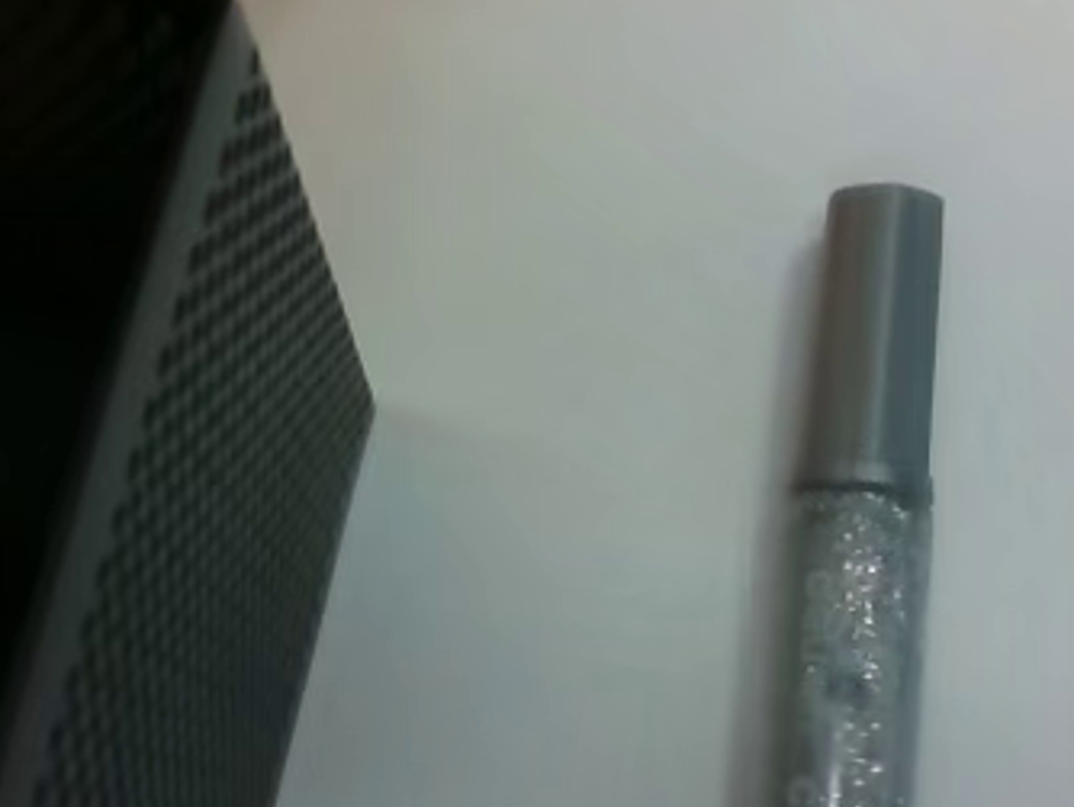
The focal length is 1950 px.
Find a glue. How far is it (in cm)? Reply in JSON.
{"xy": [860, 728], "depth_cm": 19.3}
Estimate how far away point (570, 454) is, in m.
0.211
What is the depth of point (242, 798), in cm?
19.0
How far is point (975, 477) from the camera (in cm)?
20.5
